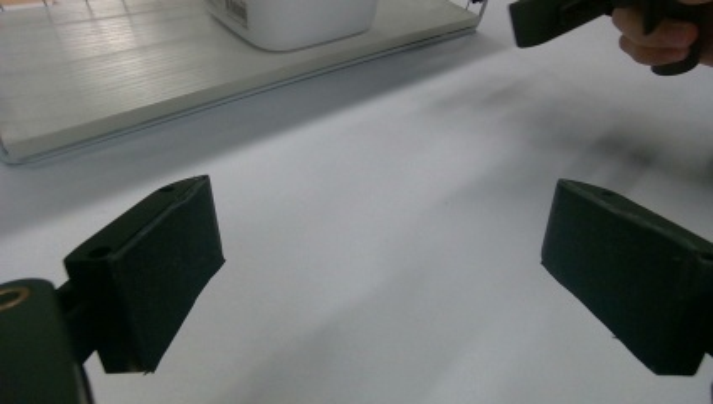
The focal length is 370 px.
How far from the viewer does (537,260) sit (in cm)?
18.9

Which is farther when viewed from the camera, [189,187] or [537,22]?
[537,22]

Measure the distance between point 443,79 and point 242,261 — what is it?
225 mm

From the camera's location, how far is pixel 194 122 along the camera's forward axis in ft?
0.736

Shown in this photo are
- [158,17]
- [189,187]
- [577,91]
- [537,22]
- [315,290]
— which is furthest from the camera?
[577,91]

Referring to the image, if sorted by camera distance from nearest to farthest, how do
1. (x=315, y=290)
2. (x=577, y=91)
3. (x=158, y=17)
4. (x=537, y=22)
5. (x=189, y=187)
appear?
(x=189, y=187) → (x=315, y=290) → (x=537, y=22) → (x=158, y=17) → (x=577, y=91)

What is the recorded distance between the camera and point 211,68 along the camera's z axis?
0.790ft

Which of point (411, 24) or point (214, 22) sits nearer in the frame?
point (214, 22)

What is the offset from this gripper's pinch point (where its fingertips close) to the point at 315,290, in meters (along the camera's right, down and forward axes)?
(-0.028, 0.037, 0.049)

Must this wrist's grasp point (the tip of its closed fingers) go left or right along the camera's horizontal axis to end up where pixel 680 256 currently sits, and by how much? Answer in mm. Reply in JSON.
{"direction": "right", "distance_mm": 48}

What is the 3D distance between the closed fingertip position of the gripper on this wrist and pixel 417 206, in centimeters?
9.5

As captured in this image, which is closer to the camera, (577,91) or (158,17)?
(158,17)

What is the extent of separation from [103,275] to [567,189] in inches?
3.91

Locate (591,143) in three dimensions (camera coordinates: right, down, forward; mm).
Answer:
(175, -44, 270)

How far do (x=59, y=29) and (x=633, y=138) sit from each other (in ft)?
1.409

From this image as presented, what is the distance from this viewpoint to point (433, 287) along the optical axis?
17.0cm

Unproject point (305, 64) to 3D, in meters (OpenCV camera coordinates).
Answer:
(-0.037, -0.099, 0.263)

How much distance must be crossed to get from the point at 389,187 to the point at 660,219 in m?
0.144

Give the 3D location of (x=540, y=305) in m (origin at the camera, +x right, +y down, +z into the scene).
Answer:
(0.086, 0.048, 0.171)

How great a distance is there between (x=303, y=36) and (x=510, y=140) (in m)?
0.166

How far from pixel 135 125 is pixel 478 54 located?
29.4cm

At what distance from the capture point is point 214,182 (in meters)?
0.195

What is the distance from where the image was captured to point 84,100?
8.02 inches

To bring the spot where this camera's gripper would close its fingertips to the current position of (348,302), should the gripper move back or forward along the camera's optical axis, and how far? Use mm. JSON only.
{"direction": "forward", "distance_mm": 48}

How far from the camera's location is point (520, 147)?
255mm

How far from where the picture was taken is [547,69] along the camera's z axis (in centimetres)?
34.5

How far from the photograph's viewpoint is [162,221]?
0.074 m
